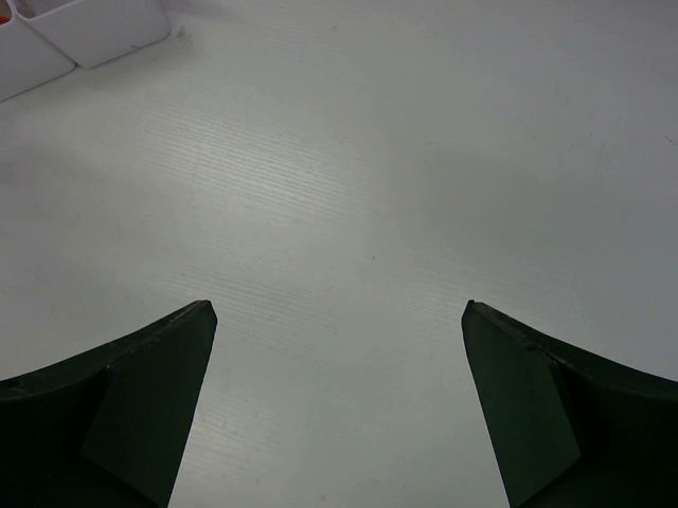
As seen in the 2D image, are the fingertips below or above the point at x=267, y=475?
In the 2D image, the fingertips are above the point at x=267, y=475.

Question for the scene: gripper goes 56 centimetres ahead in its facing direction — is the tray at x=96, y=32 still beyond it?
no

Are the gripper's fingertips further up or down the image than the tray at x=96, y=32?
In the image, the gripper's fingertips appear further down.

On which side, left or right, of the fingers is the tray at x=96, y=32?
Left, no doubt.

